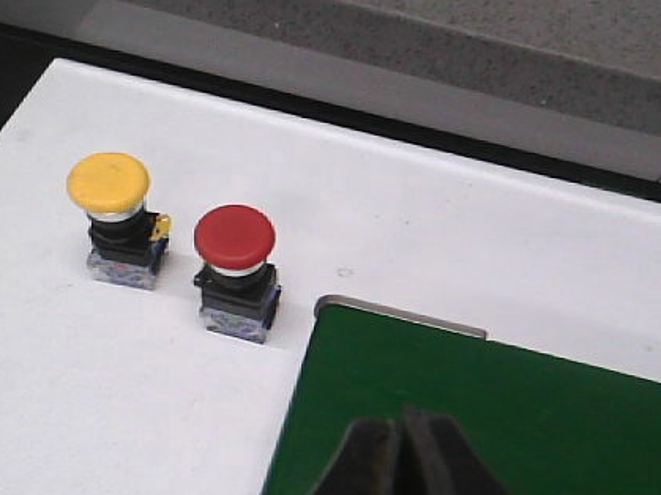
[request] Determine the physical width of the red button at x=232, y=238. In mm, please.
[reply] 37 millimetres.
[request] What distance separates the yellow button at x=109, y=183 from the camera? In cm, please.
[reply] 37.7 centimetres.
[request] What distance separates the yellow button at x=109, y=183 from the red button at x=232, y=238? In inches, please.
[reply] 2.7 inches.
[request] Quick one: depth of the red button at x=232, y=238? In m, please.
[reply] 0.366 metres.
